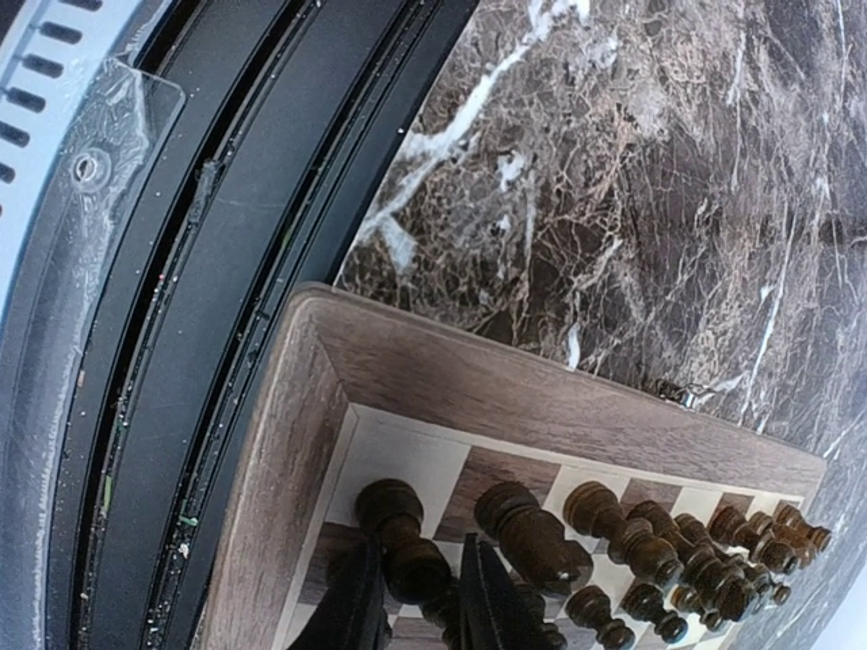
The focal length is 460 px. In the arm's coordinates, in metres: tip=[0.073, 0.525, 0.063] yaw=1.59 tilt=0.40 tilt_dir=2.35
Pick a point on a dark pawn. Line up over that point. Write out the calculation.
Dark pawn: pixel (389, 511)
Where the gripper would land: (422, 561)
Error right in the picture ≈ -0.004 m
Error up in the picture ≈ 0.005 m
Picture right, in the arm's axes = (cos(yaw), sin(yaw)) = (cos(1.59), sin(1.59)) = (-0.019, 1.000)
Picture up, in the arm's axes = (-sin(yaw), cos(yaw)) = (-1.000, -0.019)
Move = error right × picture right + error up × picture up = -0.004 × (-0.019, 1.000) + 0.005 × (-1.000, -0.019) = (-0.005, -0.004) m
New position = tip + move = (0.073, 0.525) + (-0.005, -0.004) = (0.068, 0.521) m
Distance to move = √((-0.005)² + (-0.004)²) = 0.006 m
Lined up to begin with (within 0.02 m)? 0.006 < 0.02, so yes
